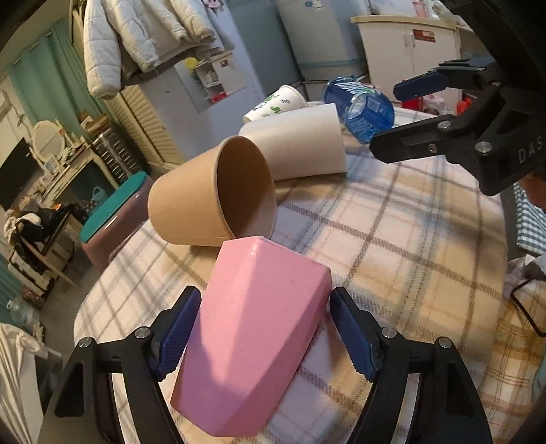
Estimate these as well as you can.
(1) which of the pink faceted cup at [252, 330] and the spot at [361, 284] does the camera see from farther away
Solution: the spot at [361, 284]
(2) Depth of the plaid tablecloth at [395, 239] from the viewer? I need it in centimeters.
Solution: It's 14 centimetres away.
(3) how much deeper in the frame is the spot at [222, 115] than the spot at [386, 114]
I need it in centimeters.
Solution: The spot at [222, 115] is 93 centimetres farther back.
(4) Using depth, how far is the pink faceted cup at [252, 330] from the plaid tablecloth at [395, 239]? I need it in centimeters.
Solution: It's about 12 centimetres.
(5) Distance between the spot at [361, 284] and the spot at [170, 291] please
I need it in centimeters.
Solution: The distance is about 16 centimetres.
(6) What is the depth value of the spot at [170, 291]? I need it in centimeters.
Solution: 17 centimetres from the camera.
